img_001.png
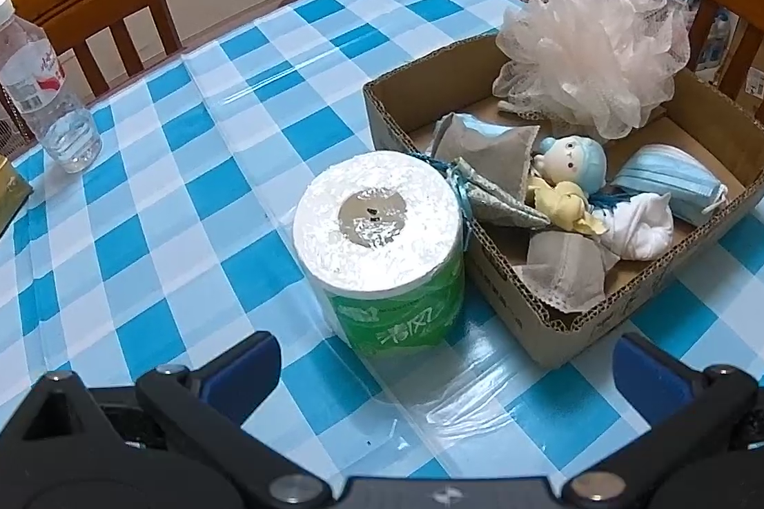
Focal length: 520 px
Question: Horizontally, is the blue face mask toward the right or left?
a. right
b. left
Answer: a. right

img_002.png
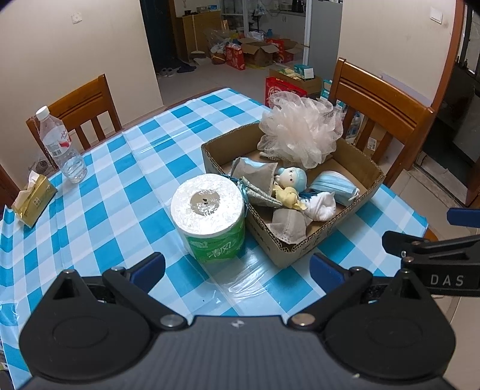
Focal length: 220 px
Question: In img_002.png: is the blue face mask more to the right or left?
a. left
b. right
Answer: b. right

